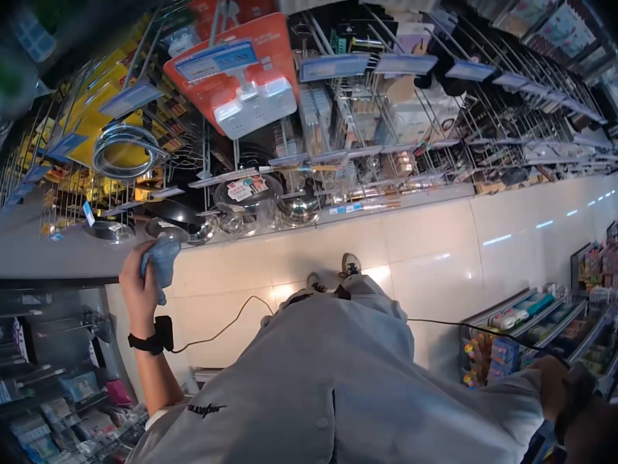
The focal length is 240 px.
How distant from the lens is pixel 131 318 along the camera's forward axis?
0.994ft

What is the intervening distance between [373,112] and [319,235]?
41.64 inches

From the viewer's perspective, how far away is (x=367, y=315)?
454 mm

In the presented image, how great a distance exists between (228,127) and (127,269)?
0.288 metres

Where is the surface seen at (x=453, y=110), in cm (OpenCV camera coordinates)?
(49.7, -41.4, 62.5)

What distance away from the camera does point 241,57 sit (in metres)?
0.185

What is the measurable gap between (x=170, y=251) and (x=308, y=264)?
129.4 cm

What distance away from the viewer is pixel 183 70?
17.5cm

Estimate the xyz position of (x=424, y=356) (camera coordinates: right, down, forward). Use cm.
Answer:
(96.3, 103.3, 161.4)

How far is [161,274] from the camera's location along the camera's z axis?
385 mm

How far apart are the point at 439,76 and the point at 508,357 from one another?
1489mm

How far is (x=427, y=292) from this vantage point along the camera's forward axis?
1.697m

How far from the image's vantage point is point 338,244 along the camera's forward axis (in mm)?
1613

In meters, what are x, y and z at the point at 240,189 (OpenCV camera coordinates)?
(-0.281, -0.176, 0.941)

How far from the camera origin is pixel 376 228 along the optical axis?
5.297 ft

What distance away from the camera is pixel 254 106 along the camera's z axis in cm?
32.4

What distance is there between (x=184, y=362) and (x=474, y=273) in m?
2.752
